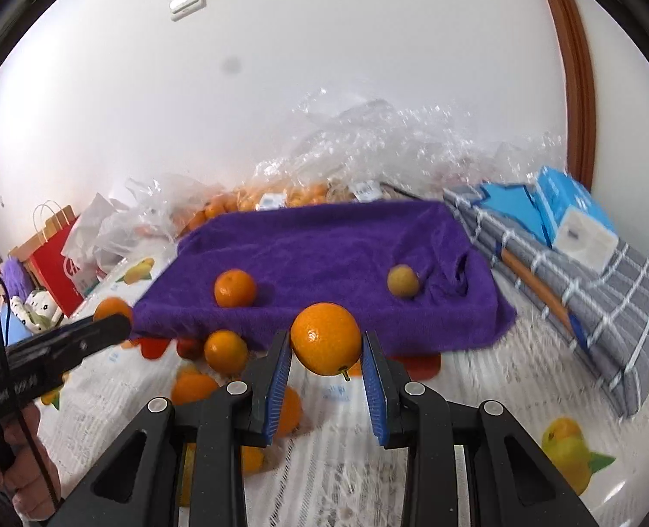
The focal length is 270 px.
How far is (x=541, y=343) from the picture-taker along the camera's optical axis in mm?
158

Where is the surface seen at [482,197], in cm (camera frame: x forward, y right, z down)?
(28.6, 20.0, -8.4)

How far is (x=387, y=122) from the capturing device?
0.417 meters

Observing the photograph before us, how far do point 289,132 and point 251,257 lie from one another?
0.277 m

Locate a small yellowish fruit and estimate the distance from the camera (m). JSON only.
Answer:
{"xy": [403, 281], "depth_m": 0.218}

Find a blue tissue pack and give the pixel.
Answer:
(576, 219)

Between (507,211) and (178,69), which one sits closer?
(507,211)

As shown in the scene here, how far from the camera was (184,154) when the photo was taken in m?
0.512

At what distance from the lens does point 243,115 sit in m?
0.457

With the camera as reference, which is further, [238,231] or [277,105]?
[277,105]

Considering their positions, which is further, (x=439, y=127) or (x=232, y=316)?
(x=439, y=127)

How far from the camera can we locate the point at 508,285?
22.1cm

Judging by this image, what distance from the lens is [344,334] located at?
10.7cm

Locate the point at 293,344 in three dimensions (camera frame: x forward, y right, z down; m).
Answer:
(0.113, -0.014, 0.036)

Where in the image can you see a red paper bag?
[58, 257]

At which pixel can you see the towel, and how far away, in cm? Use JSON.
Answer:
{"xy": [334, 253], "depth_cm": 30.8}

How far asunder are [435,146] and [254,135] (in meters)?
0.343

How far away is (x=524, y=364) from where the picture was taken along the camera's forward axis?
14.9 cm

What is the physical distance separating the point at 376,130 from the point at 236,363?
42.2cm

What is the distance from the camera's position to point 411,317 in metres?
0.171

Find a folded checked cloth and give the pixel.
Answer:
(589, 288)

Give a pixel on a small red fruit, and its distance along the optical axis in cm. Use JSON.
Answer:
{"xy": [190, 348], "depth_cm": 20.0}

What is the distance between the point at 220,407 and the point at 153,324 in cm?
19.6
